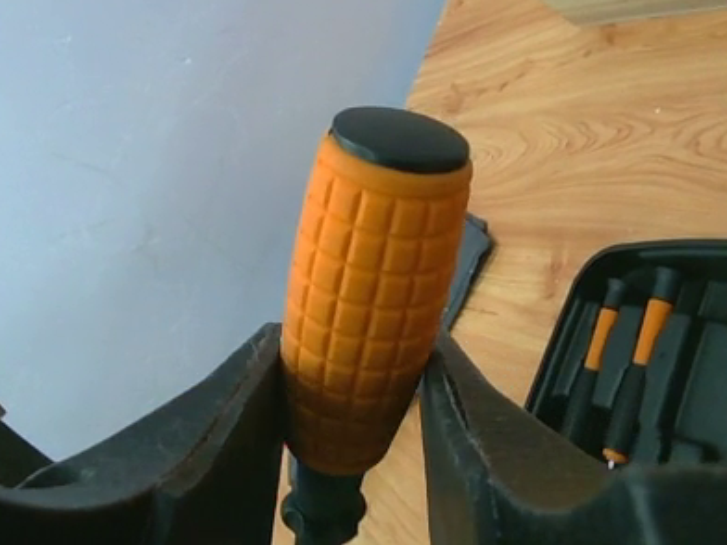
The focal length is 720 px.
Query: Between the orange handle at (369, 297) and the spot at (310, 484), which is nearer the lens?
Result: the orange handle at (369, 297)
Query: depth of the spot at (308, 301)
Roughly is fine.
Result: 12 cm
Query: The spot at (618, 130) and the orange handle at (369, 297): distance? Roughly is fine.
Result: 38 cm
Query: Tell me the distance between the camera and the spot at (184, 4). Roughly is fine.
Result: 70 cm
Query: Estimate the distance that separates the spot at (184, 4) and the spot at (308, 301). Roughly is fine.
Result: 66 cm
